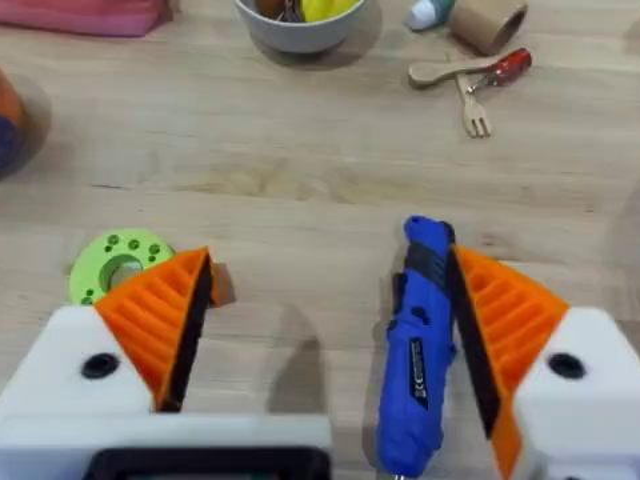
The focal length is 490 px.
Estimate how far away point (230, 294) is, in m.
0.42
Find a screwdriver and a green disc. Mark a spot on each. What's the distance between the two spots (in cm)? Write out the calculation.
Screwdriver: at (420, 347), depth ≈ 36.3 cm
Green disc: at (127, 246), depth ≈ 41.9 cm
Offset across the image ≈ 25.2 cm
Depth offset = 41.9 - 36.3 = 5.6 cm
Total distance = sqrt(offset across the image^2 + depth offset^2) = sqrt(25.2^2 + 5.6^2) = 25.8 cm
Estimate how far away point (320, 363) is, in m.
0.40
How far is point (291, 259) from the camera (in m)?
0.43
